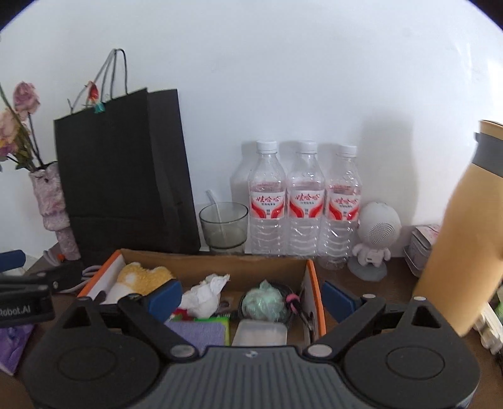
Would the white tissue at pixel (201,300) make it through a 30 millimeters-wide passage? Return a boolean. False
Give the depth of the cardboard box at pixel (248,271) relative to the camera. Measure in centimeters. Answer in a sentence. The cardboard box at pixel (248,271) has a depth from the camera of 35.4 centimeters.
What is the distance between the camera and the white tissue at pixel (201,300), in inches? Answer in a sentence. The distance between the lens and the white tissue at pixel (201,300) is 12.6 inches.
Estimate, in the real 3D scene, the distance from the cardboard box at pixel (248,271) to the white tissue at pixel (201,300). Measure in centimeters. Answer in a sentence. Taking depth into account, the cardboard box at pixel (248,271) and the white tissue at pixel (201,300) are 8.4 centimeters apart.
